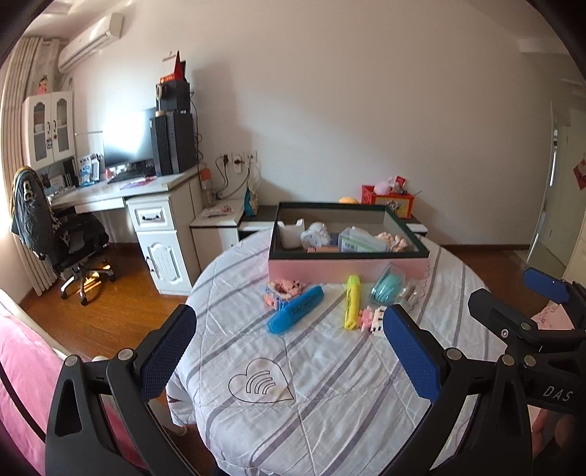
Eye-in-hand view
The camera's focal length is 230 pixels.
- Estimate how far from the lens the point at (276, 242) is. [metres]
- 0.429 metres
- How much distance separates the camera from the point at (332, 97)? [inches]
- 49.0 inches
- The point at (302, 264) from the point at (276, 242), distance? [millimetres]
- 95 millimetres
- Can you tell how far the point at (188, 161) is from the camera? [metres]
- 1.251 metres
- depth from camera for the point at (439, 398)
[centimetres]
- 4.3 centimetres
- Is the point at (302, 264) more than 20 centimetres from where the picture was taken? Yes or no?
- Yes
